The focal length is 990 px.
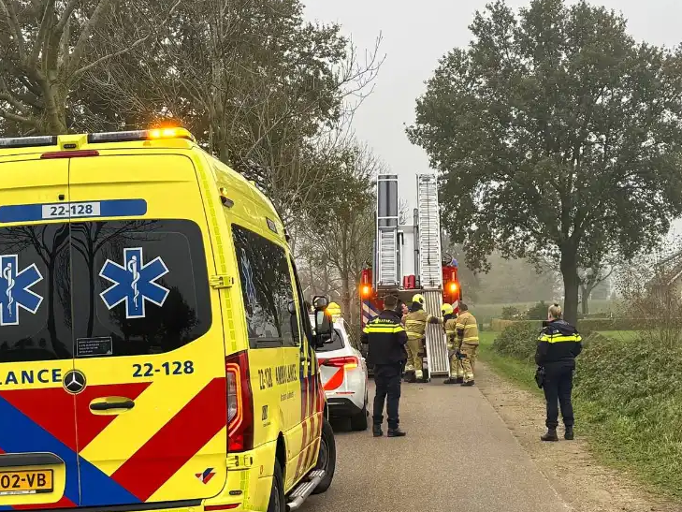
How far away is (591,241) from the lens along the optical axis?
41.6 meters

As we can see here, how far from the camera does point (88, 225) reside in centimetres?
529

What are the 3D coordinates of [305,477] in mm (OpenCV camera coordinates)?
(-280, 1751, 7874)

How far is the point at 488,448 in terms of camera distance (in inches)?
449

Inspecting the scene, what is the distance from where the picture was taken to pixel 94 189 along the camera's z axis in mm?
5321

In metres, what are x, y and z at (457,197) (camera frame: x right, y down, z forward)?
(4.97, -2.52, 42.38)

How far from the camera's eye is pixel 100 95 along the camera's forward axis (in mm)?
20580

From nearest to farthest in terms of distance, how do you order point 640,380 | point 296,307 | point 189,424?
point 189,424
point 296,307
point 640,380

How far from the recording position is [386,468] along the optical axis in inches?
400

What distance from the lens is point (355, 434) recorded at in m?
13.1

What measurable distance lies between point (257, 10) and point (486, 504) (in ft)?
50.8

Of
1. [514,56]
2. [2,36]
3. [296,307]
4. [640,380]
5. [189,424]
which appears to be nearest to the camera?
[189,424]

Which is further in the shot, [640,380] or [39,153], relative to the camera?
[640,380]

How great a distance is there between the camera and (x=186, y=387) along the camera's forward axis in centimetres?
514

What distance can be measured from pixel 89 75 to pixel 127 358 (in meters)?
14.9

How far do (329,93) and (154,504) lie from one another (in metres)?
20.2

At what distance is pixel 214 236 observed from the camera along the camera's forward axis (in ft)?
17.2

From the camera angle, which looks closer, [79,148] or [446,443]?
[79,148]

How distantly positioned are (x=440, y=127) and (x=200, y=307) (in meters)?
38.4

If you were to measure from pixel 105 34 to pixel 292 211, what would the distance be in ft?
25.5

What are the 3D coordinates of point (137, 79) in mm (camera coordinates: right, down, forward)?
(-4063, -3541, 19934)

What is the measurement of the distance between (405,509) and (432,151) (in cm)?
3586

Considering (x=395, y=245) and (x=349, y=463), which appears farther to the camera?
(x=395, y=245)
